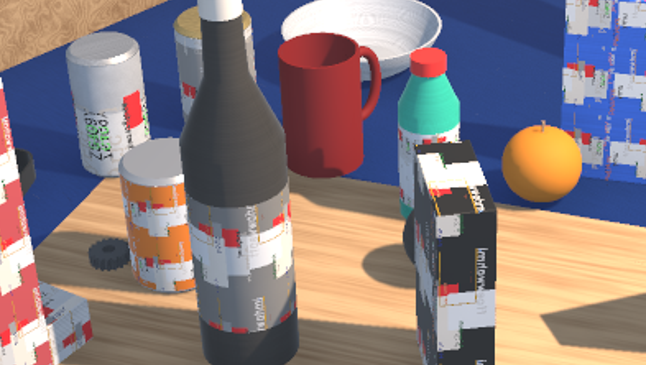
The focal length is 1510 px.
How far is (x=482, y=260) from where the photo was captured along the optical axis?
3.359 ft

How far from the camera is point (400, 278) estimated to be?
1.247 metres

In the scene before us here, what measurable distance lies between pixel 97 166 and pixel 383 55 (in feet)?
1.168

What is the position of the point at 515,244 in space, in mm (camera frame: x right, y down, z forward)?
(164, 53, 1283)

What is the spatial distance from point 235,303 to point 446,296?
16.8 cm

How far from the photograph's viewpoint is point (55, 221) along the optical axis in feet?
4.436

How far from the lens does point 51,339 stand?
115.3 centimetres

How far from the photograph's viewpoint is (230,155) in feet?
3.446

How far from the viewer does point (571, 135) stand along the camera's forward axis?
4.446 ft

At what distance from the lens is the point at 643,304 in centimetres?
120.0

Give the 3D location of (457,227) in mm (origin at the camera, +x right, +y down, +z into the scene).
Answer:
(90, 30, 1008)

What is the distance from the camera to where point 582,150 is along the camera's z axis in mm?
1359

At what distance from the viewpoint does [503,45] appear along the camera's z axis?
1613mm

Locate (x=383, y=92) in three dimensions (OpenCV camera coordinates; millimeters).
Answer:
(62, -91, 1533)
